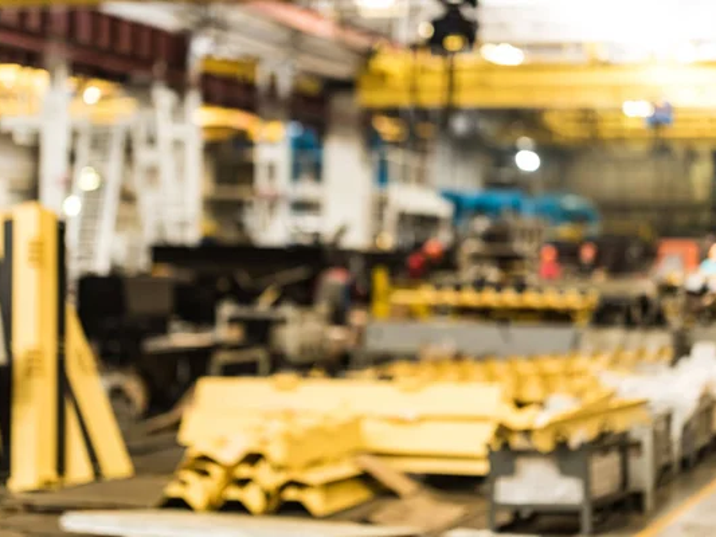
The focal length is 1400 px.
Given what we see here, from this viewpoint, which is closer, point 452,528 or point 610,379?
point 452,528

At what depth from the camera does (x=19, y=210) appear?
918 centimetres

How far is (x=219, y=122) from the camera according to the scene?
24.6 metres

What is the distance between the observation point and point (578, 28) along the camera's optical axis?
20126 mm

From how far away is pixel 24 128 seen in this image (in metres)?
15.9

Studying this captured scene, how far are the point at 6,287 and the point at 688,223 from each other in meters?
35.2

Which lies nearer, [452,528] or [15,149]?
[452,528]

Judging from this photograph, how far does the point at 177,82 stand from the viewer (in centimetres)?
1861

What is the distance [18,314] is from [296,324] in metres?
6.95

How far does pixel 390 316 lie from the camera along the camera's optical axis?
1794 cm

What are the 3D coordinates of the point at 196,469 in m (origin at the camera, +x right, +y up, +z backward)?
(-0.96, -1.19, -8.31)

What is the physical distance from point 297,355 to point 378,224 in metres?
11.4

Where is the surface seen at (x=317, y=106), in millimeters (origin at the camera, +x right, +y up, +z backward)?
(-739, 2966, -25684)

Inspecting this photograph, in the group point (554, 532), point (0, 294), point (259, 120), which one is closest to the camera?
point (554, 532)

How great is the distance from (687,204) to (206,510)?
119 ft

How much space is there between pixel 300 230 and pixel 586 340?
9288mm

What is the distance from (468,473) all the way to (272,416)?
4.61 feet

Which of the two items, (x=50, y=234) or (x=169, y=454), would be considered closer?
(x=50, y=234)

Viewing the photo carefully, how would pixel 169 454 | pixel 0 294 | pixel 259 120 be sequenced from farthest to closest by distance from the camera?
pixel 259 120 → pixel 169 454 → pixel 0 294

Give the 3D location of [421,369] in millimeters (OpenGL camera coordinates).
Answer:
(520, -836, -11558)

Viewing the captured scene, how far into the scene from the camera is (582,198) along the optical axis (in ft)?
144

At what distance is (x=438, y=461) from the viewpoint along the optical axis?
9.36 metres

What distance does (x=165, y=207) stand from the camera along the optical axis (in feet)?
57.4
